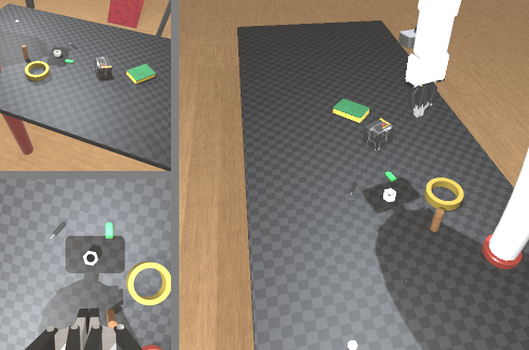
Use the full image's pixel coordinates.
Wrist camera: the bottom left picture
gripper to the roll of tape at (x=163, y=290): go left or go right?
Right
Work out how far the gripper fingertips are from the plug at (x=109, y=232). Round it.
28cm
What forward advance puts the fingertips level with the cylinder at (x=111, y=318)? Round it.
22cm
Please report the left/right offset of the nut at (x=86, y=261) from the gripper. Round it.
Left: 2cm
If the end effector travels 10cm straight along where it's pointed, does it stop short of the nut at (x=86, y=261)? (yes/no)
Yes
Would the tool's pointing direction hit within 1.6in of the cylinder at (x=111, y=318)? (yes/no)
No
